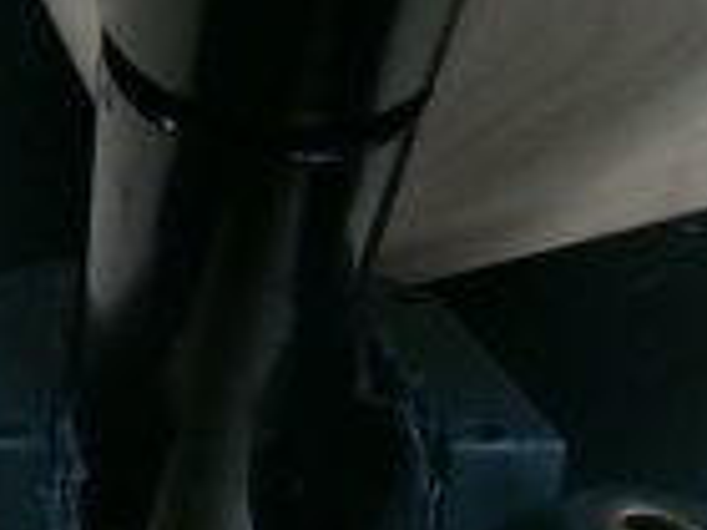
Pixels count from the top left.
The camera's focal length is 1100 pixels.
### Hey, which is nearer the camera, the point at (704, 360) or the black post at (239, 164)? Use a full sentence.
Looking at the point at (704, 360) and the black post at (239, 164), what sits nearer the lens is the black post at (239, 164).

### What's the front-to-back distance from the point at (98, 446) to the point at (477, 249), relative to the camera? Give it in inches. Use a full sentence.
The point at (477, 249) is more remote from the camera than the point at (98, 446) by 2.8 inches.

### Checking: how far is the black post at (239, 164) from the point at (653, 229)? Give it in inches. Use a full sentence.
Going straight from the black post at (239, 164) to the point at (653, 229) covers 3.6 inches.

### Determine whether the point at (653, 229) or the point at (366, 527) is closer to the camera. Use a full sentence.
Of the two, the point at (653, 229) and the point at (366, 527), the one nearest the camera is the point at (366, 527).

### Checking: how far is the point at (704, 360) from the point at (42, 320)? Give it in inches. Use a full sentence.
The estimated distance from the point at (42, 320) to the point at (704, 360) is 2.8 inches.

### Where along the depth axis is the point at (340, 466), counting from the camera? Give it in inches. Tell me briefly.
The depth at the point at (340, 466) is 3.4 inches.

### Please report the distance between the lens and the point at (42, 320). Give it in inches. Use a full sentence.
The point at (42, 320) lies at roughly 3.7 inches from the camera.

